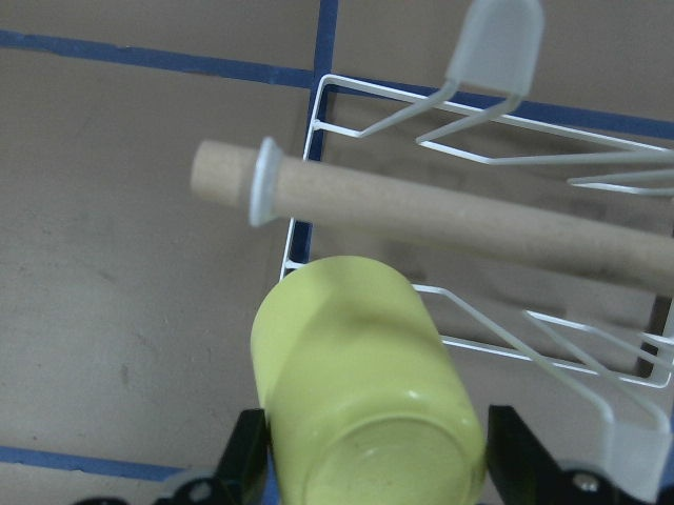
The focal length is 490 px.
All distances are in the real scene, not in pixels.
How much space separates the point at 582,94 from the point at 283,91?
16.7cm

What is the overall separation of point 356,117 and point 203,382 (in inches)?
6.91

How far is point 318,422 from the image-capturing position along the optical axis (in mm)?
128

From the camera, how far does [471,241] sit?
10.8 centimetres

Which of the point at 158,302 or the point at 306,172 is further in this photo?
the point at 158,302

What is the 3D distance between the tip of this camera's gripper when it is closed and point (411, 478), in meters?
0.027

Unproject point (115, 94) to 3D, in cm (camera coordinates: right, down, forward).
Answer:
(-12.4, -8.8, 27.1)

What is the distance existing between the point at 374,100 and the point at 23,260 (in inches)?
8.59

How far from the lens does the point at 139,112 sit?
0.272 metres

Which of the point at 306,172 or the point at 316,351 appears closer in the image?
the point at 306,172

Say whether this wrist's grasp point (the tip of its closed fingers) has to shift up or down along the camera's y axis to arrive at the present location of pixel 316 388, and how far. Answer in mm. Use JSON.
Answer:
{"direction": "up", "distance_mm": 19}

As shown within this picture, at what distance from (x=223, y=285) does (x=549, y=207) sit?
191 mm

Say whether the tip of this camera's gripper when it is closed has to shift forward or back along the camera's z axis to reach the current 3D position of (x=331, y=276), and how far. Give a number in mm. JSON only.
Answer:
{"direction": "forward", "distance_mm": 25}

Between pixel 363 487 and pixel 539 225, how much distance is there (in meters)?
0.083

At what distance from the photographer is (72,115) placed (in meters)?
0.271

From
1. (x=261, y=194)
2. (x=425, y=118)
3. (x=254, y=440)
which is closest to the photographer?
(x=261, y=194)

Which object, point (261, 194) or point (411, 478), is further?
point (411, 478)

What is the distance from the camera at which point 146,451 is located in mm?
289

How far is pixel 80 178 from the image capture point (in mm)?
274

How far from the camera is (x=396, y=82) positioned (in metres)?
0.271

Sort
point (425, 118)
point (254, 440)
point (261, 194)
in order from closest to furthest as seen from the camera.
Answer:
point (261, 194) < point (254, 440) < point (425, 118)

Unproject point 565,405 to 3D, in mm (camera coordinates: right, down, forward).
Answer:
(133, 90, 289)

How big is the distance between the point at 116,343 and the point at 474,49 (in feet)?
0.828

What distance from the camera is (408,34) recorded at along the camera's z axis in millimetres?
269

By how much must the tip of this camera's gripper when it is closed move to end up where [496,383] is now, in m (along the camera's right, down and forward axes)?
(0.080, 0.019, 0.127)

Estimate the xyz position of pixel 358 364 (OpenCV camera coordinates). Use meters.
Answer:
(0.006, 0.032, 0.141)

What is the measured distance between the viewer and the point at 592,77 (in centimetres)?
27.2
